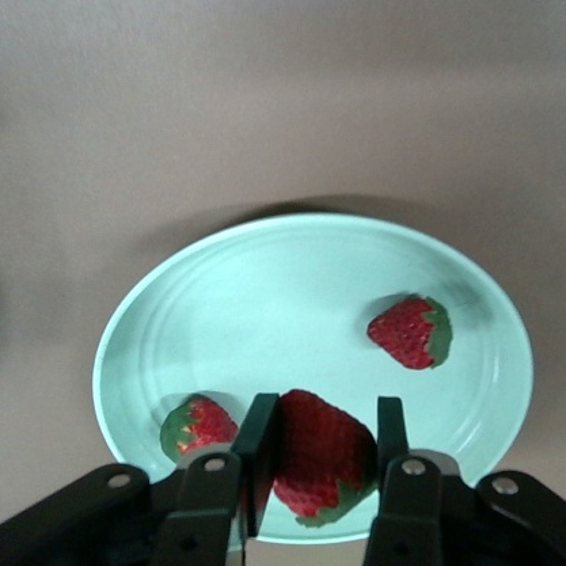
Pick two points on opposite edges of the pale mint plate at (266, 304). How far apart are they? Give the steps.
Physical size: about 18.6 cm
Edges: (99, 346), (530, 349)
Apparent size = sqrt((530 - 99)^2 + (349 - 346)^2) = 431 px
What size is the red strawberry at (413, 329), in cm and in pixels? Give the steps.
Physical size: about 3.3 cm
Edges: (391, 307), (444, 360)
Apparent size = sqrt((444 - 391)^2 + (360 - 307)^2) = 75 px
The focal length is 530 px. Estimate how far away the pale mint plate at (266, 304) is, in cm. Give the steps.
Depth = focal length * physical size / apparent size = 530 * 18.6 / 431 = 22.9 cm
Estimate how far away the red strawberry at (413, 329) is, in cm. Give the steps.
Depth = focal length * physical size / apparent size = 530 * 3.3 / 75 = 23.3 cm
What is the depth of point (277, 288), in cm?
23.7
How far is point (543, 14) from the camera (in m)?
0.196
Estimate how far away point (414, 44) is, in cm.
19.7
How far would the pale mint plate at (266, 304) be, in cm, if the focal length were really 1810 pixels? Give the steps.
Depth = focal length * physical size / apparent size = 1810 * 18.6 / 431 = 78.1 cm
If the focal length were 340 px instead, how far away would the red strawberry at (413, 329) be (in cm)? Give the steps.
Depth = focal length * physical size / apparent size = 340 * 3.3 / 75 = 15.0 cm
